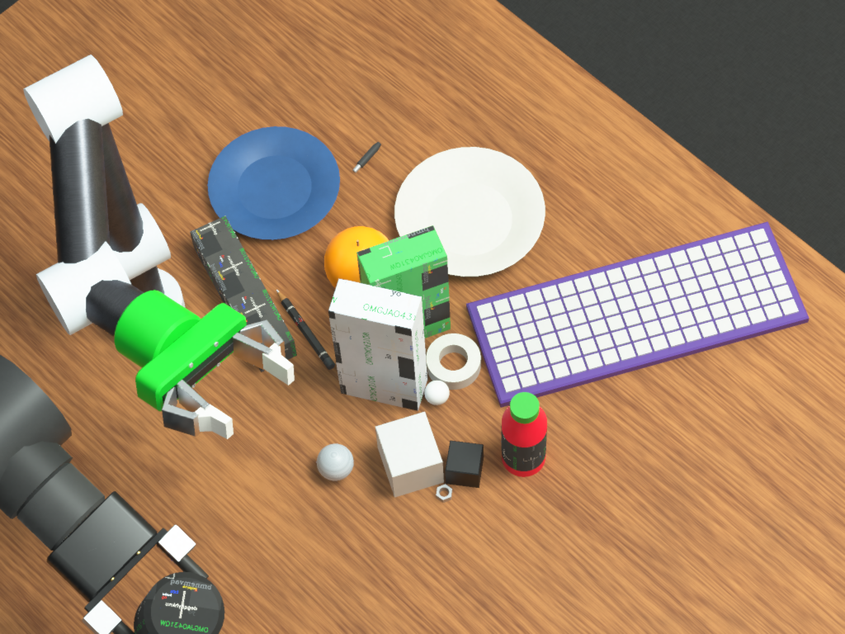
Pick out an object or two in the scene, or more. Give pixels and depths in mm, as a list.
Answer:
- plate [274, 182]: 2460 mm
- ball [436, 392]: 2302 mm

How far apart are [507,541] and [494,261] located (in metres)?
0.34

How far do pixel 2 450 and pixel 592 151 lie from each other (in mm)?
852

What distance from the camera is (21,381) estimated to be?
1949mm

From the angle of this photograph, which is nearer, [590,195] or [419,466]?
[419,466]

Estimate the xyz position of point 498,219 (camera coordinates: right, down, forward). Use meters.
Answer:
(0.088, -0.112, 2.427)

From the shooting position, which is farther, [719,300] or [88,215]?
[719,300]

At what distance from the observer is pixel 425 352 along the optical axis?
89.67 inches

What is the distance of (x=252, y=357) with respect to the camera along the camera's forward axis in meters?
1.99

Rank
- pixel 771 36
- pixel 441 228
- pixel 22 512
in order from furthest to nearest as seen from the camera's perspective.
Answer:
pixel 771 36 → pixel 441 228 → pixel 22 512

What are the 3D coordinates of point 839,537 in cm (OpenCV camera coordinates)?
(44.1, 23.3, 223.5)

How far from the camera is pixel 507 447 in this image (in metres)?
2.23

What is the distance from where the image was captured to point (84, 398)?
2342mm

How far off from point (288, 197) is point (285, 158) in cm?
5.3

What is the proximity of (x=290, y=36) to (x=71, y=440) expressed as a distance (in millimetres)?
579

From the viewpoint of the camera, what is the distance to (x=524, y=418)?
2.17 meters

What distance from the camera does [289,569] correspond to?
2.24m

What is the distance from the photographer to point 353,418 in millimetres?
2319
